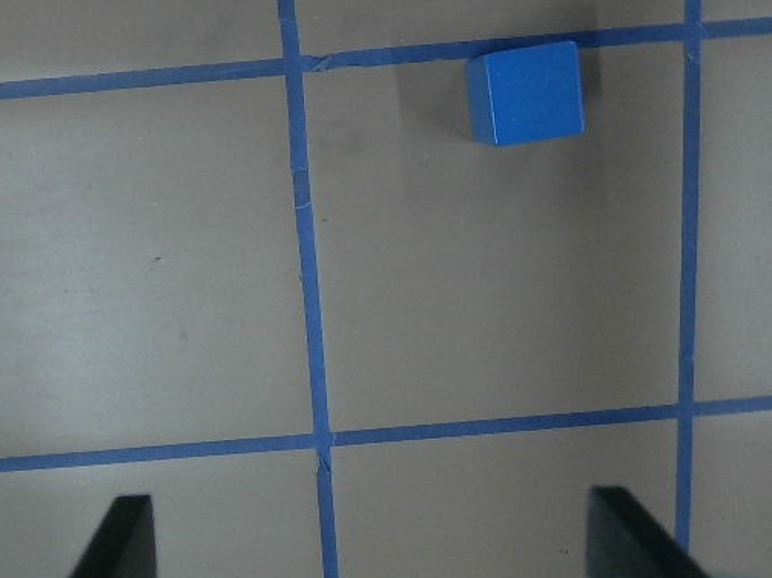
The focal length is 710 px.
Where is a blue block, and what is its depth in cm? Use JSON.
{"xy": [522, 89], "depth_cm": 38.0}
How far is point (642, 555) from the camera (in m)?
0.12
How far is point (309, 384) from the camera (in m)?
0.46
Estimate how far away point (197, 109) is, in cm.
42.9
